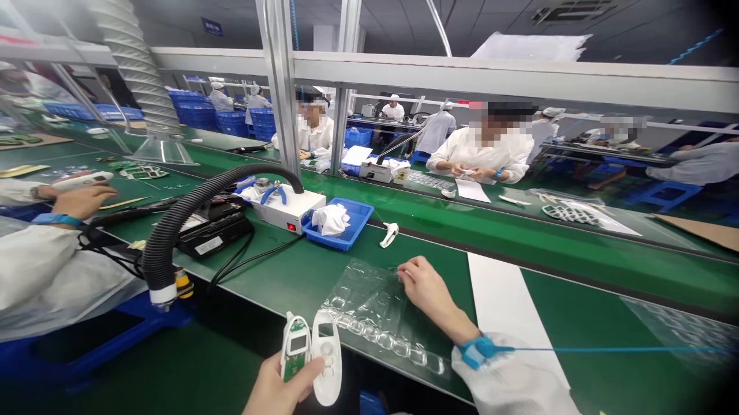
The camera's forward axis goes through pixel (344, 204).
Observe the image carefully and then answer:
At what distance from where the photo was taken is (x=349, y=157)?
1.034 meters

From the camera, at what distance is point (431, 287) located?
309 mm

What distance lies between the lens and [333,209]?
425mm

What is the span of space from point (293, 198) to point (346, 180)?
1.592ft

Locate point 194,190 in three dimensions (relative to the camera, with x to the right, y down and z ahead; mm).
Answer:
(-231, -29, 277)

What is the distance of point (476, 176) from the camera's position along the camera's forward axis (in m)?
0.923

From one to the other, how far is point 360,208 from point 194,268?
1.510ft

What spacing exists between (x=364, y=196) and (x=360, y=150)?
37.5 centimetres

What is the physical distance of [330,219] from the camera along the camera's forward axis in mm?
413

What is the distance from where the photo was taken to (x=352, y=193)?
967 millimetres

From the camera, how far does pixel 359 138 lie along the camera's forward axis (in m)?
3.061

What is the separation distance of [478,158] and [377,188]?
630 millimetres

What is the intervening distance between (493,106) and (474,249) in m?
0.907

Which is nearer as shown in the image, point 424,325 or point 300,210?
point 424,325

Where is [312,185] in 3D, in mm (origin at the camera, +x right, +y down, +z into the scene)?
(-289, -226, 1606)

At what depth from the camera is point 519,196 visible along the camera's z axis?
0.976 metres

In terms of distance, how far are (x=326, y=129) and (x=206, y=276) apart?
1.190 m

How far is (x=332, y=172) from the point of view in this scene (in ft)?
2.974

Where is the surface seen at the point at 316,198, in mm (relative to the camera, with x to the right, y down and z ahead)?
(-79, -23, 506)
